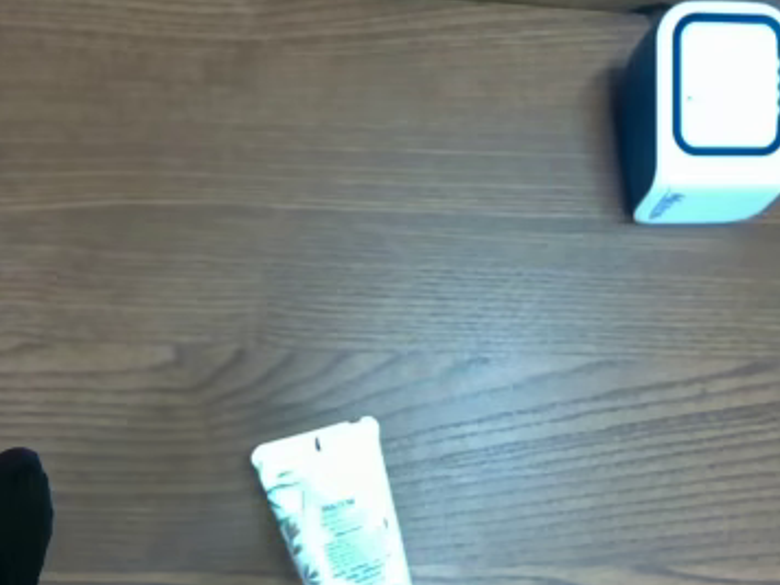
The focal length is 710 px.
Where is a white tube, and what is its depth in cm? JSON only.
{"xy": [323, 474], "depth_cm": 38.0}
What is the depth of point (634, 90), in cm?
46.5
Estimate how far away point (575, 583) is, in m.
0.40
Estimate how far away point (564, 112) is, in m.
0.49
